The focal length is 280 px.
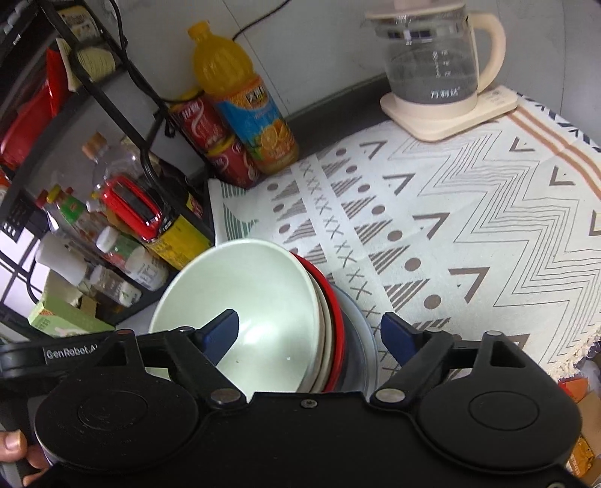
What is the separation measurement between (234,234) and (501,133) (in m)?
0.433

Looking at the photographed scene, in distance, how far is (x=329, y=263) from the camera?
12.65 inches

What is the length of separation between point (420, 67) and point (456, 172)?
0.494ft

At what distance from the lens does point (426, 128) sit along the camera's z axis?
1.154 feet

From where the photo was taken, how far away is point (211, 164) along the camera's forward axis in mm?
440

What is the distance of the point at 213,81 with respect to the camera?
1.051ft

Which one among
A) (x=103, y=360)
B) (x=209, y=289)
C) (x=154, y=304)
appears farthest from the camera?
(x=154, y=304)

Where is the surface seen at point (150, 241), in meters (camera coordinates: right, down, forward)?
(-0.214, -0.007, 0.336)

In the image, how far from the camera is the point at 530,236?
0.236m

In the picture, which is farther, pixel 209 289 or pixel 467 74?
pixel 467 74

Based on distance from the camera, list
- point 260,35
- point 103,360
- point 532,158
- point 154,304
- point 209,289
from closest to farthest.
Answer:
point 103,360 < point 209,289 < point 532,158 < point 260,35 < point 154,304

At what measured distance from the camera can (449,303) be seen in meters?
0.244

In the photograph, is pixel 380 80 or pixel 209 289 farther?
pixel 380 80

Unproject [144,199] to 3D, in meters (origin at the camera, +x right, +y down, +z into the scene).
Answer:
(-0.210, -0.061, 0.309)

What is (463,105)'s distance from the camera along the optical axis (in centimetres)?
32.3

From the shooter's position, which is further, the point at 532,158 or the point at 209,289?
the point at 532,158

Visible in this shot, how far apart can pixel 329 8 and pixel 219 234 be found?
0.412 meters

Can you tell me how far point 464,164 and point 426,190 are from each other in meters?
0.072

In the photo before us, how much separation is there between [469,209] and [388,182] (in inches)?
4.57

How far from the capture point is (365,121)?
0.441 meters

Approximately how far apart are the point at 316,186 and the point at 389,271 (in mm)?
183

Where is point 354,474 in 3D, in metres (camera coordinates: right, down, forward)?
(0.008, 0.038, 0.035)

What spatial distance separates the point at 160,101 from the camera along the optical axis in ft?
1.182
